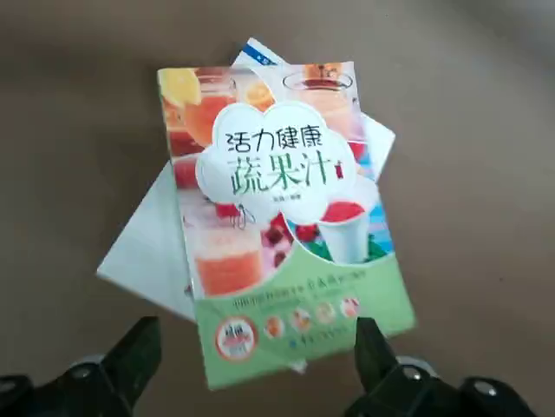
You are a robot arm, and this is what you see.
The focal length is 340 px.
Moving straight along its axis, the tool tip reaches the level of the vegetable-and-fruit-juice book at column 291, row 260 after 4.5 inches.
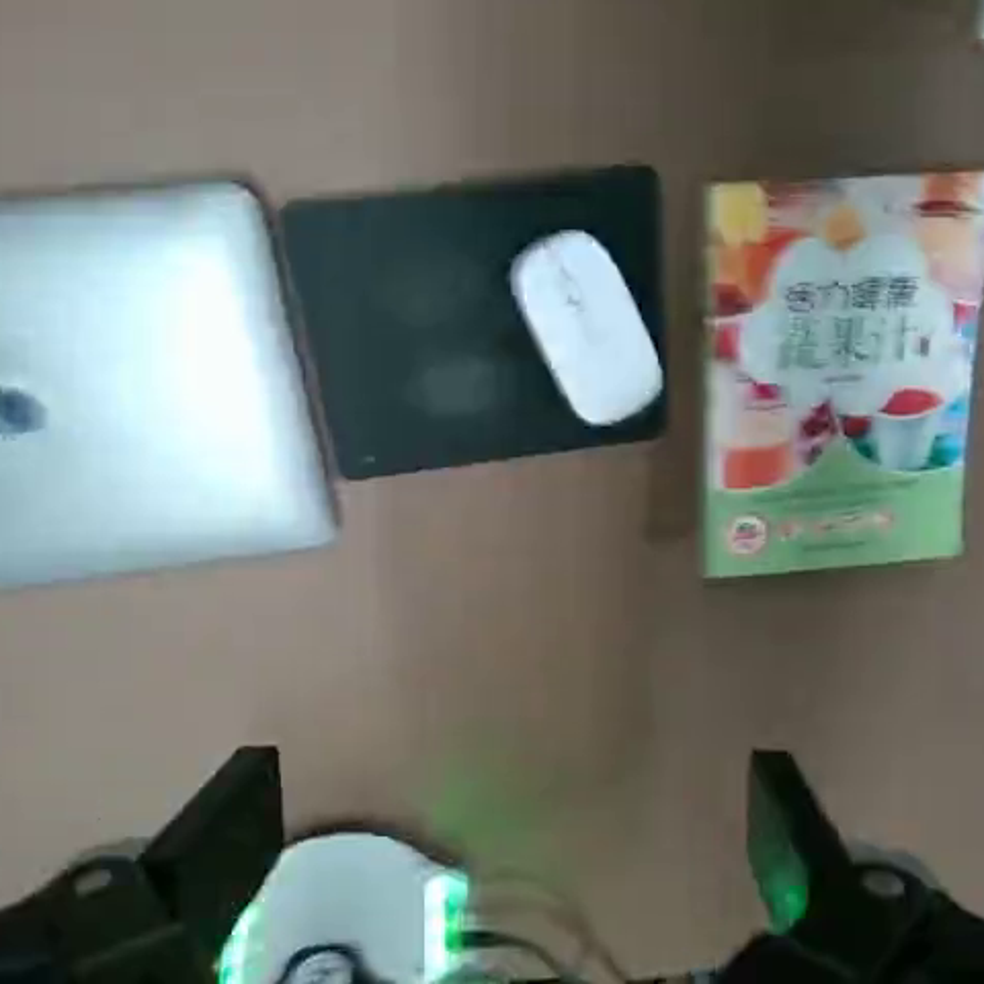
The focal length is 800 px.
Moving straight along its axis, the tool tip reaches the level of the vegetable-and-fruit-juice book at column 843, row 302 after 13.6 inches.
